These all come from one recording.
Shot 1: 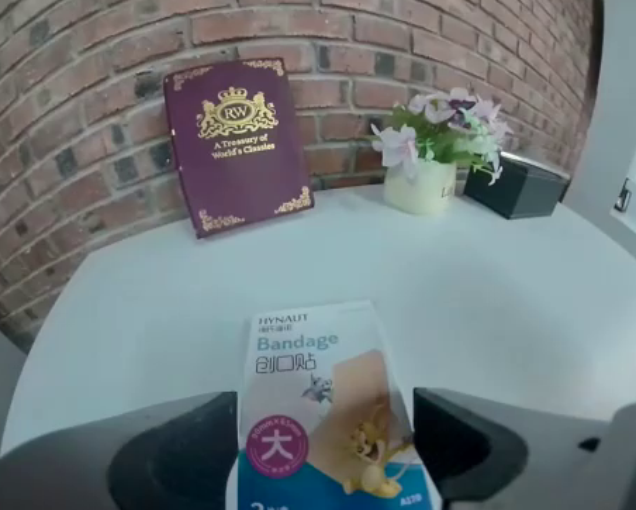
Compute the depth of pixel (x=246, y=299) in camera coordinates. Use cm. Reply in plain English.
Estimated at 18.7 cm.
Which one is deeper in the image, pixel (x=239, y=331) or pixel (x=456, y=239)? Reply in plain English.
That's pixel (x=456, y=239).
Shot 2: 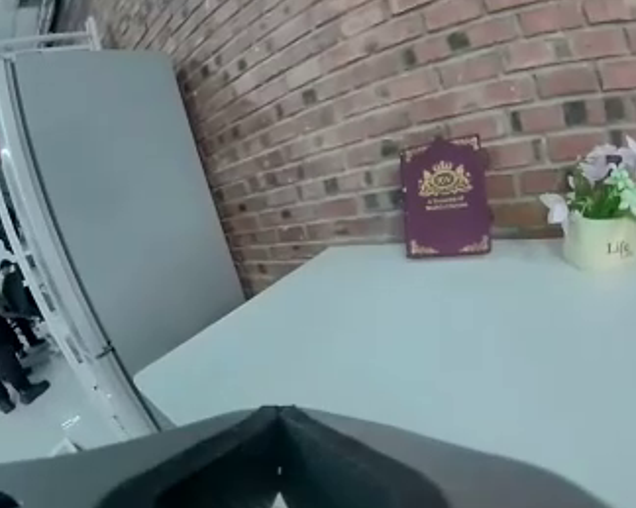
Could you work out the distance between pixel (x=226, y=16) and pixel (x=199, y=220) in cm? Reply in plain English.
Approximately 63.8 cm.
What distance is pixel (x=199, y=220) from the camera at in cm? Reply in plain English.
It's about 90.7 cm away.
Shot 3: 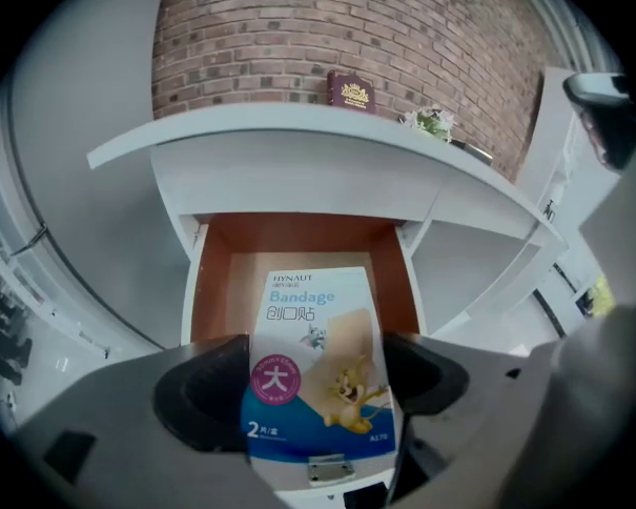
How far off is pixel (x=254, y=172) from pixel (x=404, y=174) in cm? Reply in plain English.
Close to 13.6 cm.
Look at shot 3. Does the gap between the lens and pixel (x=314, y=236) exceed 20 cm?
yep
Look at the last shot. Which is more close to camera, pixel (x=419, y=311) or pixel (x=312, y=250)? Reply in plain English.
Closer: pixel (x=419, y=311)
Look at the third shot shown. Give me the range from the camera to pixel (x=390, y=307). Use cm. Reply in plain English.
About 24.2 cm.
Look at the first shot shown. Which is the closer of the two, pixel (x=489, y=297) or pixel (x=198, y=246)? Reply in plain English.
Pretty sure it's pixel (x=489, y=297).
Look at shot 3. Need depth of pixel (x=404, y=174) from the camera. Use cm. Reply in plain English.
I'd estimate 13.2 cm.
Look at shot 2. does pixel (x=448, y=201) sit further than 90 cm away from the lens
nope
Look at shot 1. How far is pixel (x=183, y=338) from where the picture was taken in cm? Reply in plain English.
It's roughly 15.5 cm from the lens.
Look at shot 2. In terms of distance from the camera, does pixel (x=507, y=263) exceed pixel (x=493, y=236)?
nope
